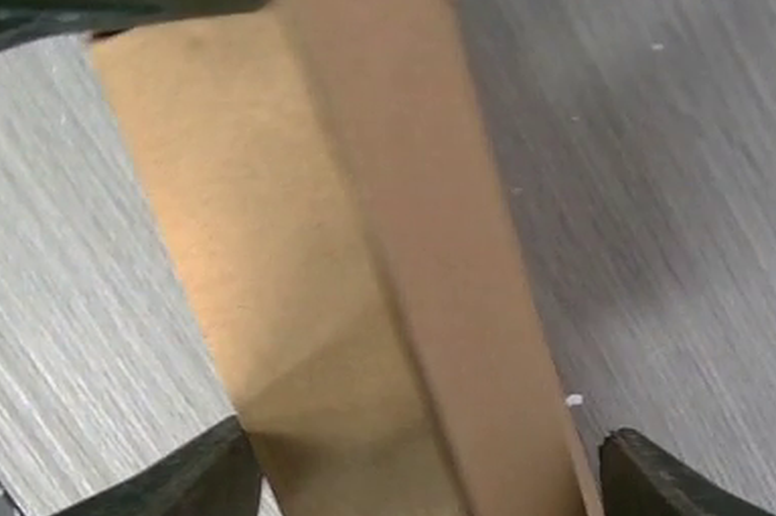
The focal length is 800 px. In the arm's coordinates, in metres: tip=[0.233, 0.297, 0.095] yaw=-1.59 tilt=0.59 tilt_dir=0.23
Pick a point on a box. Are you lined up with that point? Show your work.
Box: at (304, 132)
Going straight down, the gripper lands at: (429, 438)
Offset right in the picture ≈ -0.014 m
Offset up in the picture ≈ 0.057 m
Picture right, in the arm's axes = (cos(yaw), sin(yaw)) = (cos(-1.59), sin(-1.59)) = (-0.019, -1.000)
Picture up, in the arm's axes = (-sin(yaw), cos(yaw)) = (1.000, -0.019)
Move = offset right * picture right + offset up * picture up = -0.014 * (-0.019, -1.000) + 0.057 * (1.000, -0.019) = (0.057, 0.013) m
New position = tip + move = (0.233, 0.297) + (0.057, 0.013) = (0.290, 0.310) m
Length of the move = sqrt(0.057^2 + 0.013^2) = 0.058 m
Lined up (within 0.02 m)? 0.058 >= 0.02, so no
